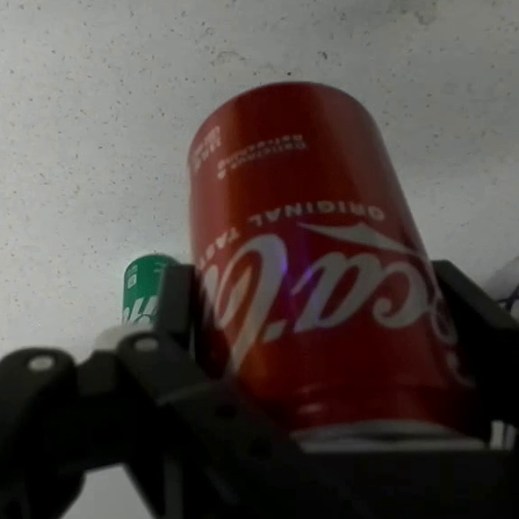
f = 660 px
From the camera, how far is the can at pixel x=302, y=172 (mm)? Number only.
151
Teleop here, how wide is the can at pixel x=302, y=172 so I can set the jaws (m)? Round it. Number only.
0.05
